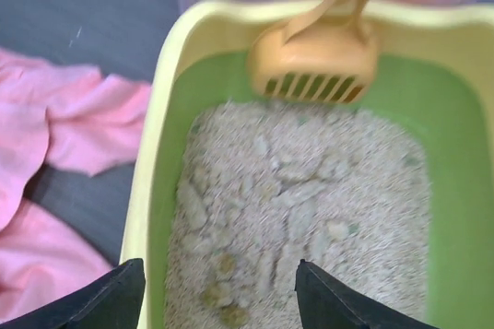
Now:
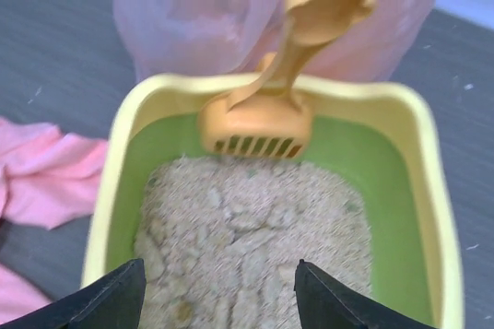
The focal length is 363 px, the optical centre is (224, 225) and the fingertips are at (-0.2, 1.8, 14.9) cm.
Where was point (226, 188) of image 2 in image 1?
[274, 136]
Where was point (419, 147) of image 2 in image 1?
out of view
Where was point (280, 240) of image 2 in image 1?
[330, 193]
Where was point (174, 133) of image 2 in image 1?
[221, 73]
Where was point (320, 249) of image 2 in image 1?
[373, 204]
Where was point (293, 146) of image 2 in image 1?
[354, 87]
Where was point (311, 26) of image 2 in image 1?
out of view
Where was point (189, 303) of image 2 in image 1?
[231, 255]
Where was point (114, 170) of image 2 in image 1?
[158, 117]
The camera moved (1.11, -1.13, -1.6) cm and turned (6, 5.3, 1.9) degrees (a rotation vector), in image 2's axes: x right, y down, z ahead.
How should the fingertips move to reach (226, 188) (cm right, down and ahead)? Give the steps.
Match in image 1: (274, 136)
Lens distortion: small
With the camera's turn undone = (274, 136) rotated by (-6, -5.3, -1.9) degrees = (237, 175)
Disparity in y = 175 - 188 = -13 px
Pixels from centre = 175 - 225 = -50 px
Depth = (focal length * move down - pixels from centre * move ahead) / disparity = (363 * (-1.13) - (-50) * (-1.6)) / (-13) = (-410.19 - 80) / (-13) = -490.19 / (-13) = 37.7 cm
Right of the camera = (x - centre x) * depth / focal length = (226 - 224) * 37.7 / 363 = 0.2 cm
Down from the camera = (y - centre y) * depth / focal length = (188 - 225) * 37.7 / 363 = -3.8 cm
From the fingertips = (right, down, depth) - fingertips = (0.2, -3.8, 37.7) - (-0.2, 1.8, 14.9) = (0.4, -5.6, 22.8) cm
Would the fingertips close on that exact spot? no
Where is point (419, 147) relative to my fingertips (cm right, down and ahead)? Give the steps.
Match in image 1: out of view, so can't triangulate
Depth by eye ≈ 25.5 cm
Right of the camera ≈ 13.9 cm
Down from the camera ≈ -5.5 cm
From the fingertips = (right, down, depth) - fingertips = (13.9, -5.5, 25.5) - (-0.2, 1.8, 14.9) = (14.1, -7.3, 10.6) cm
Would the fingertips close on that exact spot? no
